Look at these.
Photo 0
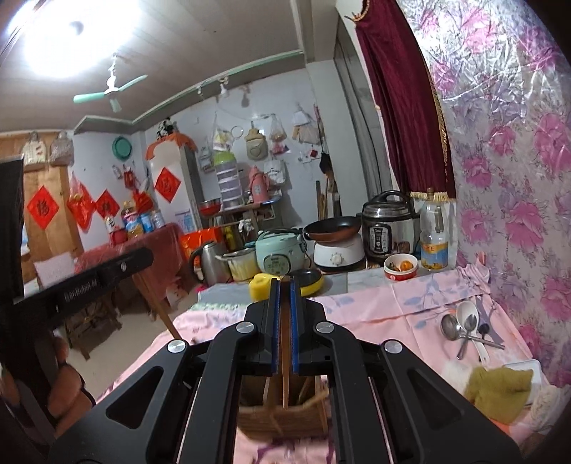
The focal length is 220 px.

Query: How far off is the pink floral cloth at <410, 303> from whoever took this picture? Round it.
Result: approx. 51 centimeters
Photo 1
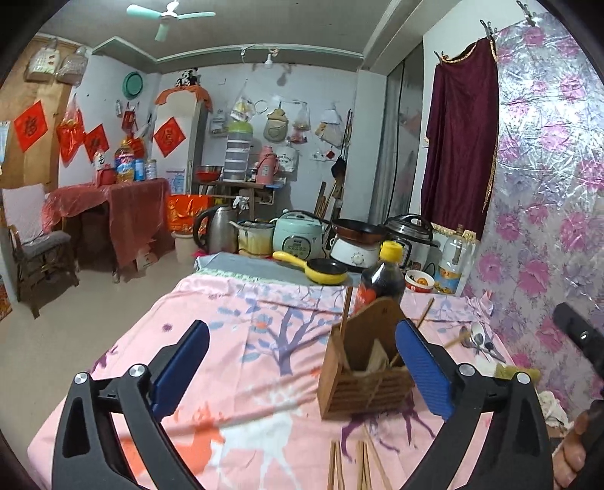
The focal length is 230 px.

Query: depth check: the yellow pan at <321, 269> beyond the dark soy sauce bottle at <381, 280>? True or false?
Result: true
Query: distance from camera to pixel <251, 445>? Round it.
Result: approx. 24 centimeters
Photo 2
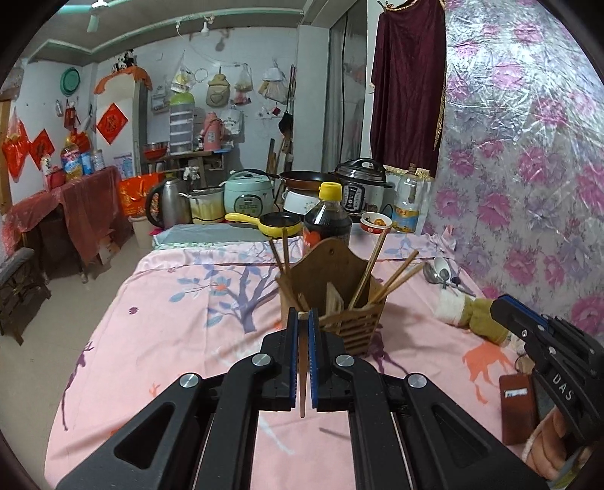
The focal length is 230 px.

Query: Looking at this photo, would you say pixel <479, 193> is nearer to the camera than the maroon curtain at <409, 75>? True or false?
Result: true
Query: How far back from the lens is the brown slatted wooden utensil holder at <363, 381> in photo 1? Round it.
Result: approx. 28 centimeters
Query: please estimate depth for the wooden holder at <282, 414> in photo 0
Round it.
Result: approx. 22 centimeters
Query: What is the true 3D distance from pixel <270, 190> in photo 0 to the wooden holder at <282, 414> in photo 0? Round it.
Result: approx. 224 centimeters
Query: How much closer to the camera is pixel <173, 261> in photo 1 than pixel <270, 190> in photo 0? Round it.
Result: 39 centimeters
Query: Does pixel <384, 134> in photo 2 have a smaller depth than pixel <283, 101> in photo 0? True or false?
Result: true
